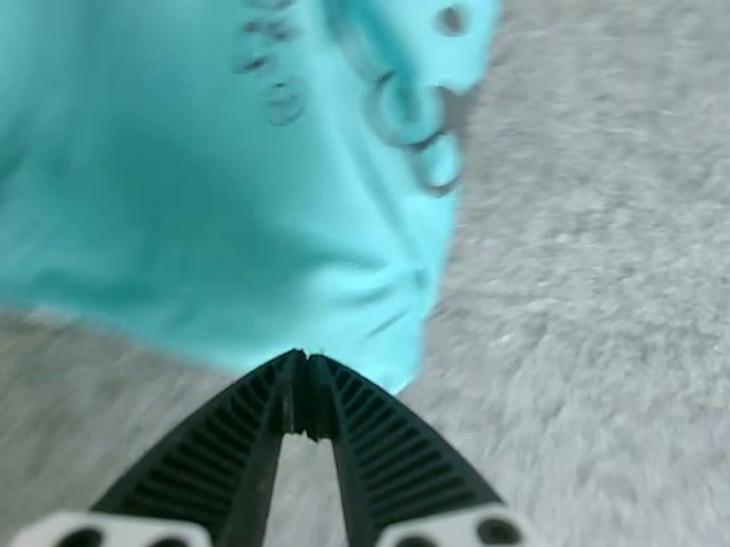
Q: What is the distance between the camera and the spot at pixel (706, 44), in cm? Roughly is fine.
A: 19
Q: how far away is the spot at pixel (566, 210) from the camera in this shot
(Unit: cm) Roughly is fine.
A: 19
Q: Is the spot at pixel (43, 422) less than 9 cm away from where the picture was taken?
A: No
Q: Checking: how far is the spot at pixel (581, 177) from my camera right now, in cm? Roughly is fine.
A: 19
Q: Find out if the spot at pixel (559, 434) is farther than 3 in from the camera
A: Yes
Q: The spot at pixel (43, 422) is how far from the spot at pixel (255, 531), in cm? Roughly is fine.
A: 15
